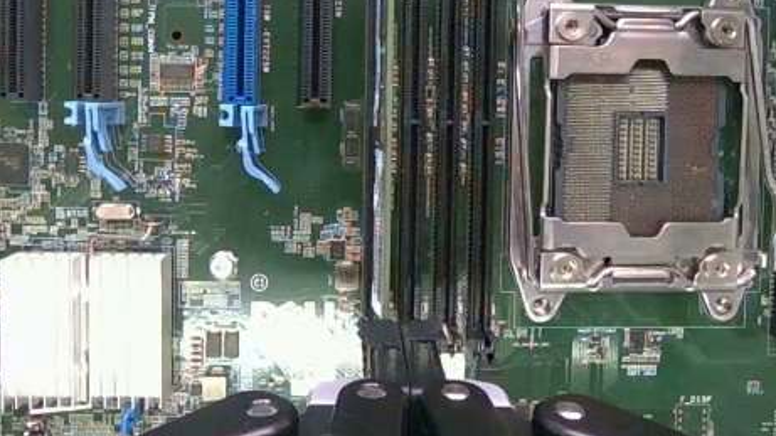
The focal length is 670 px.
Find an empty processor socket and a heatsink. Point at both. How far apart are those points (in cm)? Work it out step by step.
Empty processor socket: pixel (638, 135), depth ≈ 19.4 cm
Heatsink: pixel (83, 329), depth ≈ 18.1 cm
Gap across the image ≈ 16.6 cm
Depth gap = 19.4 - 18.1 = 1.3 cm
Total distance = √(gap across the image² + depth gap²) = √(16.6² + 1.3²) = 16.7 cm
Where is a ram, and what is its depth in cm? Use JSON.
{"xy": [384, 78], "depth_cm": 18.8}
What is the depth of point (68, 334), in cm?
18.1
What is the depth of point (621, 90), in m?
0.193
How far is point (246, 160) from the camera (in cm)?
18.3
